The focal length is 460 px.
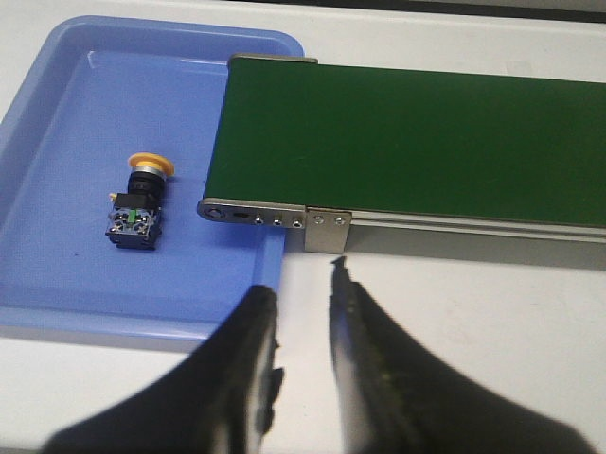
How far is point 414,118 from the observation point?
1.260 feet

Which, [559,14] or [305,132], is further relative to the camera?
[559,14]

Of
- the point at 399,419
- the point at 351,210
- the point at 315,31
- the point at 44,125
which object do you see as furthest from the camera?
the point at 315,31

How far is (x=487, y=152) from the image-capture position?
367 millimetres

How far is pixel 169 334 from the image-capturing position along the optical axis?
32.2 centimetres

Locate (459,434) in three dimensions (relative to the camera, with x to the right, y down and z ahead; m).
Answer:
(0.019, 0.029, 0.058)

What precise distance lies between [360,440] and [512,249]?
0.359 meters

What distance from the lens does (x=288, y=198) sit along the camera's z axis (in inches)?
13.37

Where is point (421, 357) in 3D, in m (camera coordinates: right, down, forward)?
(0.020, 0.026, 0.079)

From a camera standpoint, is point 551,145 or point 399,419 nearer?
point 399,419

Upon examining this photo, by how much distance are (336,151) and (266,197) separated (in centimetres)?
6.9

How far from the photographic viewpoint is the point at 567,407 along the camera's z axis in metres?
0.338

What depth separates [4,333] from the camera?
1.119 feet

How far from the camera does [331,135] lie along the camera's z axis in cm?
37.2

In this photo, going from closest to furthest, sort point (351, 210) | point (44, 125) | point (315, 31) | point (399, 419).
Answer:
point (399, 419), point (351, 210), point (44, 125), point (315, 31)

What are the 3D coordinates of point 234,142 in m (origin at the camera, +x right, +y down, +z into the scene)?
(-0.055, -0.050, 0.366)

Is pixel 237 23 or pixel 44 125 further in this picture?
pixel 237 23

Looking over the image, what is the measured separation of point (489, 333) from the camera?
0.364 metres

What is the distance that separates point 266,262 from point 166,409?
28.9 centimetres

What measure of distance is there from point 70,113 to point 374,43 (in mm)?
330

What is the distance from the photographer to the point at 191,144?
44.3 cm

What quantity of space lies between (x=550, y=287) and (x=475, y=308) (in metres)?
0.069

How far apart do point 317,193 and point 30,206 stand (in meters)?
0.253
